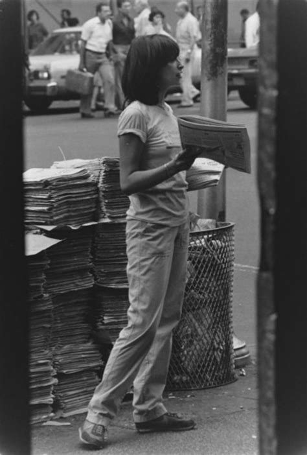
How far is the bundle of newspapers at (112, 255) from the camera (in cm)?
657.0
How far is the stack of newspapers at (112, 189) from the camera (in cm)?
653.6
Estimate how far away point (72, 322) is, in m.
6.424
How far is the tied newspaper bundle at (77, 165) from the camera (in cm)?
681.2
